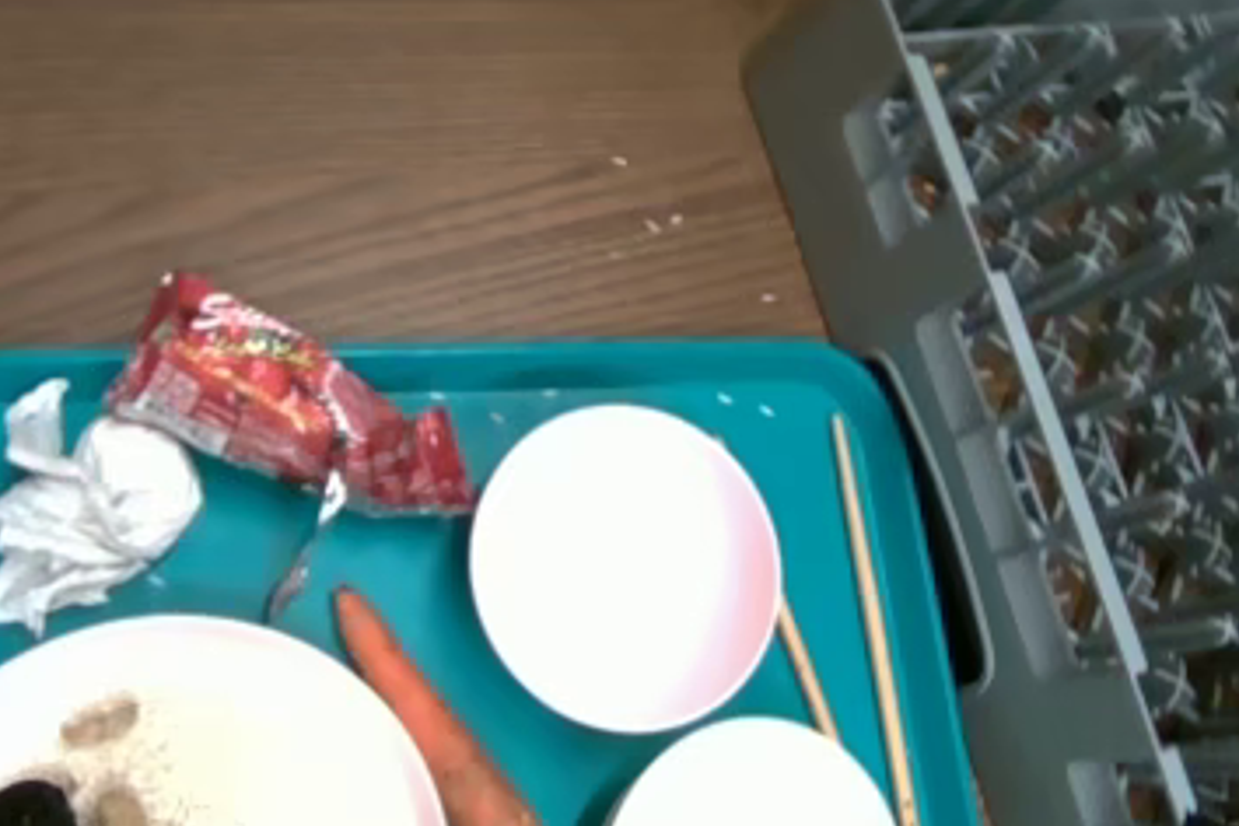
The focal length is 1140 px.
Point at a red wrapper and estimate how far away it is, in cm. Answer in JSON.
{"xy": [232, 383], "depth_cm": 40.1}
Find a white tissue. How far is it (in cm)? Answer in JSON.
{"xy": [92, 512], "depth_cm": 37.3}
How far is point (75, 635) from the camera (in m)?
0.368
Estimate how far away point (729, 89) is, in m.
0.552
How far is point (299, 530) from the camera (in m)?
0.424
